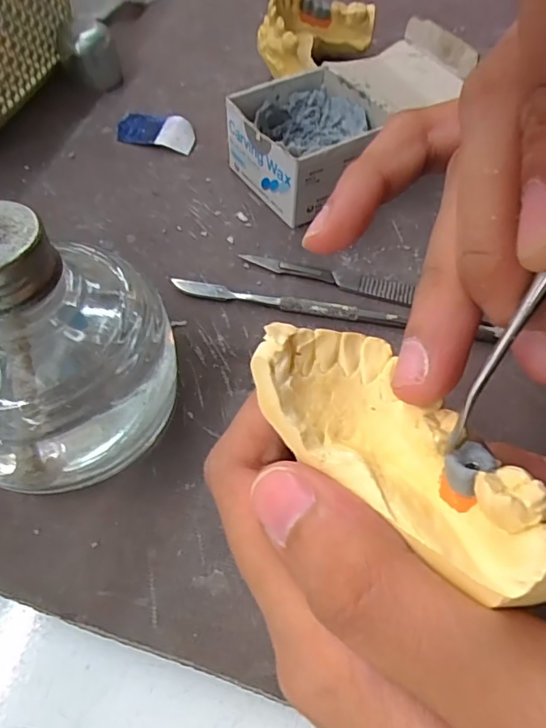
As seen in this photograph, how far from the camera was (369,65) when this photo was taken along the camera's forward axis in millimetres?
252

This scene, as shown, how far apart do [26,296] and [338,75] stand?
187 mm

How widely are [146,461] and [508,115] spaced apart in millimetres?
137

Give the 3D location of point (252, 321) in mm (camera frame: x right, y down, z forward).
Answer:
(-8, -17, 202)

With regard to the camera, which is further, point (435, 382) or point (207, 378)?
point (207, 378)

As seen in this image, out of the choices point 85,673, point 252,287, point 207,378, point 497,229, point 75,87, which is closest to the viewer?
point 497,229

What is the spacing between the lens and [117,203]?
0.236 m

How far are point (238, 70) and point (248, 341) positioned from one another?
193 millimetres

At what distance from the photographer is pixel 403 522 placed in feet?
0.289

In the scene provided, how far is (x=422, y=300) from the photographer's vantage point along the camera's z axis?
0.096 m

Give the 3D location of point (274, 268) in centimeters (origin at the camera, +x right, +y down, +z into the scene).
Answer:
(0.0, -4.0, 21.6)

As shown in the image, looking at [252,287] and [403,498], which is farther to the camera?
[252,287]

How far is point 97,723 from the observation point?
131 mm

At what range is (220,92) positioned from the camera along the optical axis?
28.7 cm

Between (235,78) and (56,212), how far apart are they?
0.138 metres

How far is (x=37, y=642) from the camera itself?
5.54 inches

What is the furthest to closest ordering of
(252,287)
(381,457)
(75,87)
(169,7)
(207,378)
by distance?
1. (169,7)
2. (75,87)
3. (252,287)
4. (207,378)
5. (381,457)

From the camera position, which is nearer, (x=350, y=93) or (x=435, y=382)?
(x=435, y=382)

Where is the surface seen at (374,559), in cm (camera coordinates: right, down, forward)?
(1.6, 3.1, 8.1)

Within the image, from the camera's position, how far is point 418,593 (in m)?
0.078

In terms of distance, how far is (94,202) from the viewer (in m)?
0.236

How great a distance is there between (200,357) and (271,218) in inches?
3.20
